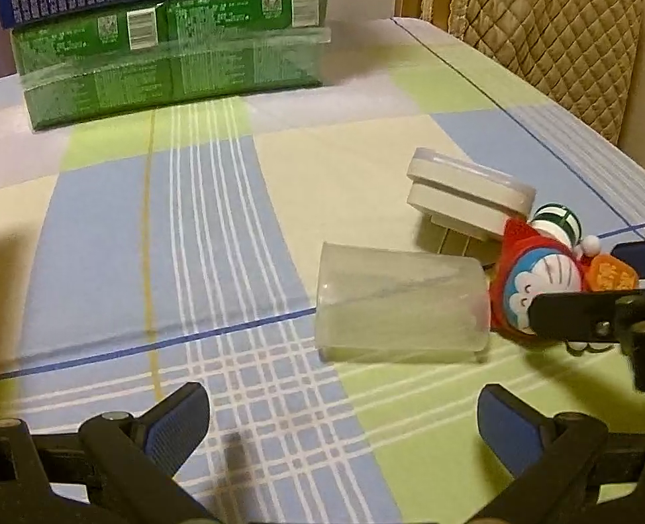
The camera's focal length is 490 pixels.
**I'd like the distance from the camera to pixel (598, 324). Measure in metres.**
0.157 metres

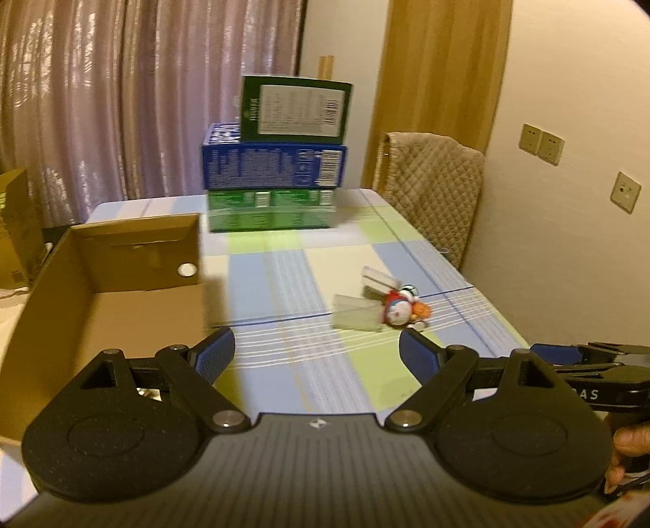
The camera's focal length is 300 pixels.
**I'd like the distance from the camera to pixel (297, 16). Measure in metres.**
1.135 metres

